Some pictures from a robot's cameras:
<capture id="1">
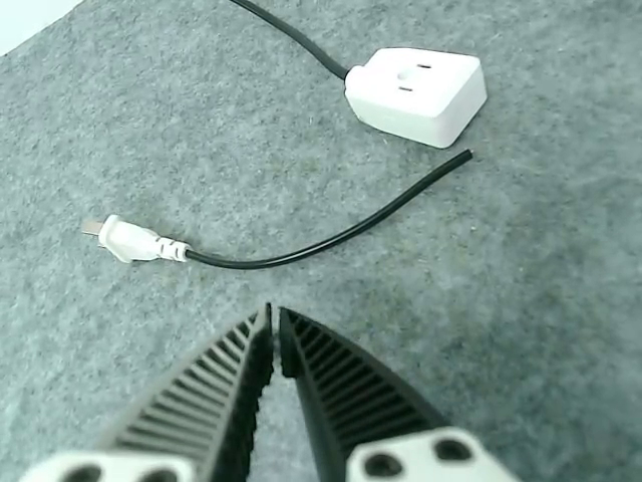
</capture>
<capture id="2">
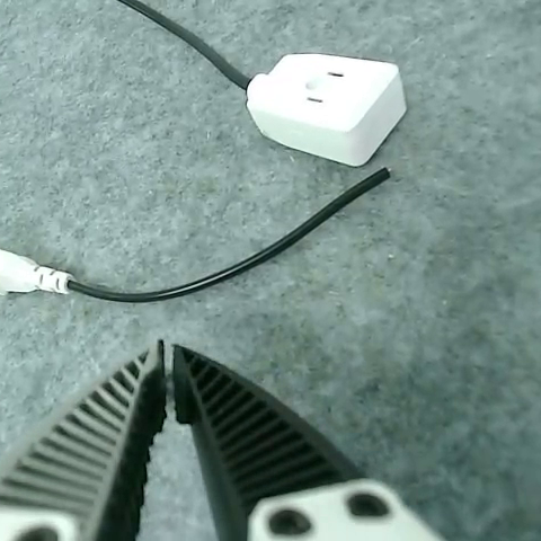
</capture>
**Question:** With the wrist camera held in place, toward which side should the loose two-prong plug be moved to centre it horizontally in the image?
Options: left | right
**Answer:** right

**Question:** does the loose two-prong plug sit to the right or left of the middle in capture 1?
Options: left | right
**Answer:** left

